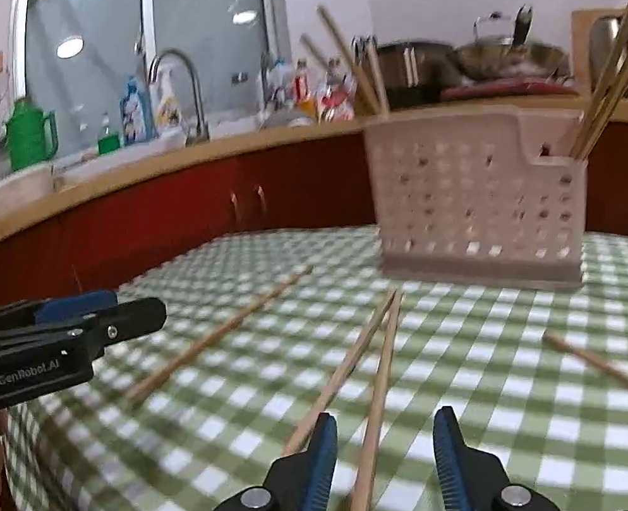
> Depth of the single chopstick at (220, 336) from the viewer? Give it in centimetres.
31
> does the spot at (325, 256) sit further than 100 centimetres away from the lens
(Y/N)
N
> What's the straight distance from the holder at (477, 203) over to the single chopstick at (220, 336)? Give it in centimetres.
23
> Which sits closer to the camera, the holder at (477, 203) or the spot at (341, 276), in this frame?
holder at (477, 203)
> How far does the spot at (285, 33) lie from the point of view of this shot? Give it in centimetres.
145
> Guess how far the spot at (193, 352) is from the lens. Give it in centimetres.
28
